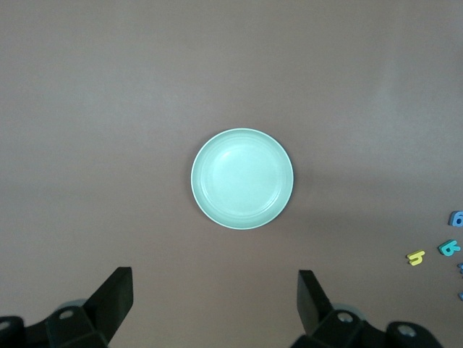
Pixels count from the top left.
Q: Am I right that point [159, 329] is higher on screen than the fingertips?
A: No.
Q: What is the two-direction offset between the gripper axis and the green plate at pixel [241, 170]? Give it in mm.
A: 26 millimeters right, 39 millimeters up.
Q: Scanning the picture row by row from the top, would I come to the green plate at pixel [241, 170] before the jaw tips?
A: Yes.
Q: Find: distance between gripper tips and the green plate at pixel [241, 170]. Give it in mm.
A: 409 millimeters.
